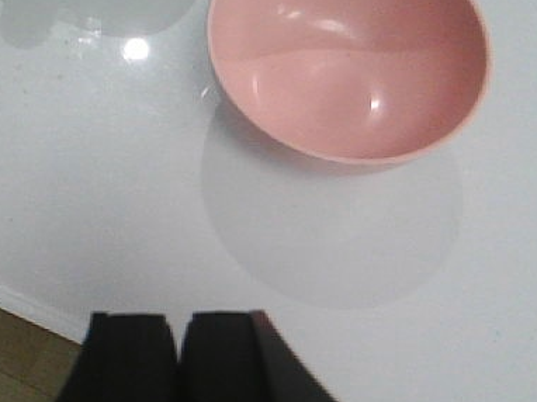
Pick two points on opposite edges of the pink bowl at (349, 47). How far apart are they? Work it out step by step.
True span: about 13.7 cm
Opposite edges: (208, 44), (485, 44)
Apparent span = 485 - 208 = 277 px
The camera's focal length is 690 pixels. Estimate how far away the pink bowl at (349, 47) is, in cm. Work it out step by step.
Distance = focal length * true span / apparent span = 690 * 13.7 / 277 = 34.1 cm
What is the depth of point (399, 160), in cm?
30.2
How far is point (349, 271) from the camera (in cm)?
34.3
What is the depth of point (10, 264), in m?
0.337
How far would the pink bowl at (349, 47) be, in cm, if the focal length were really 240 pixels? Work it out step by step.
Distance = focal length * true span / apparent span = 240 * 13.7 / 277 = 11.9 cm
